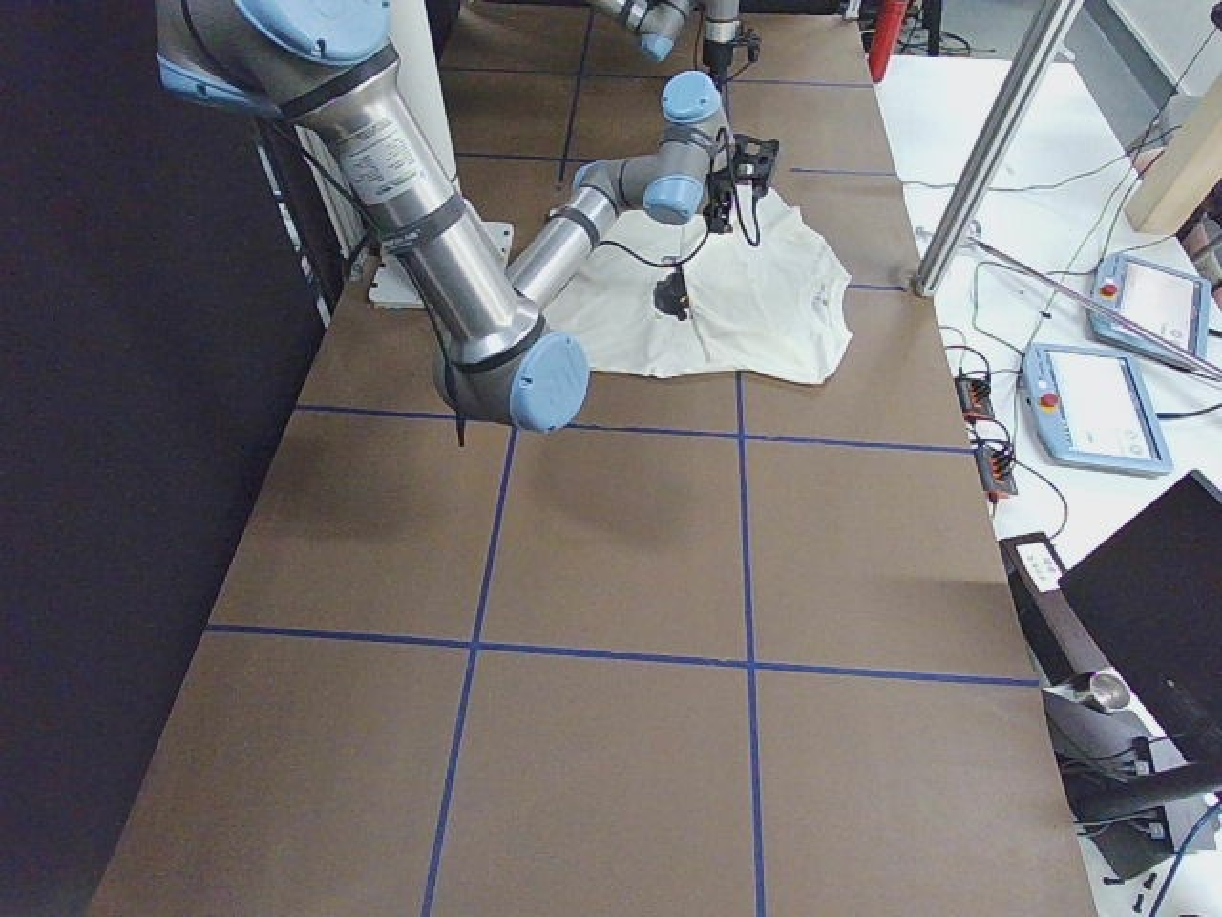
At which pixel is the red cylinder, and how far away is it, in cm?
(881, 50), 203.8 cm
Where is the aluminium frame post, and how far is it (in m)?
(1039, 60), 1.043 m
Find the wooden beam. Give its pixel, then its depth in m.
(1186, 169), 1.586 m
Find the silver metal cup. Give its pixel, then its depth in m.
(1104, 690), 1.067 m
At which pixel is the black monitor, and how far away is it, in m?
(1148, 597), 0.875 m
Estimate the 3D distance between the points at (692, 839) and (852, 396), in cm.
79.2
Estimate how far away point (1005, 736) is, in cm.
95.1
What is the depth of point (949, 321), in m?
1.544
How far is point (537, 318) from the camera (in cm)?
77.8
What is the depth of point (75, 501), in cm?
82.0
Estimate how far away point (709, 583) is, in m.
1.080
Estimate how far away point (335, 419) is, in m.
1.256
